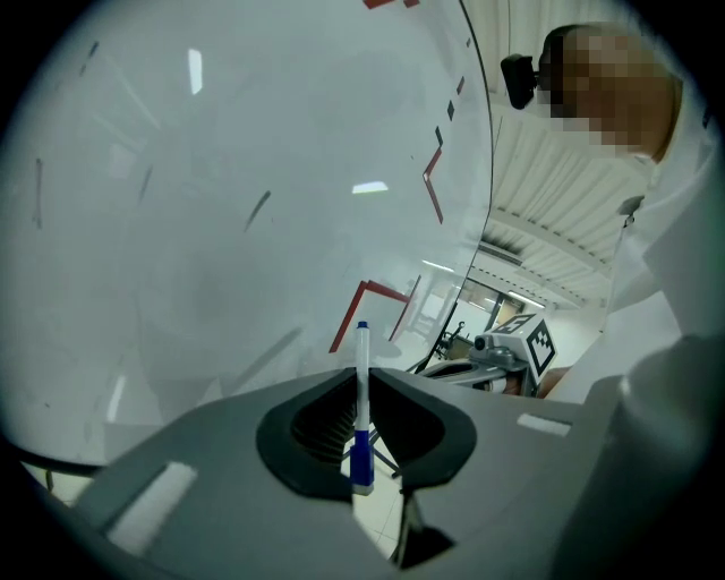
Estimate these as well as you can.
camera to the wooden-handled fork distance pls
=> The camera can't see the wooden-handled fork from here.
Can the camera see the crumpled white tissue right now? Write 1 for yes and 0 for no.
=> 0
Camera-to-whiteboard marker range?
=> 10 cm
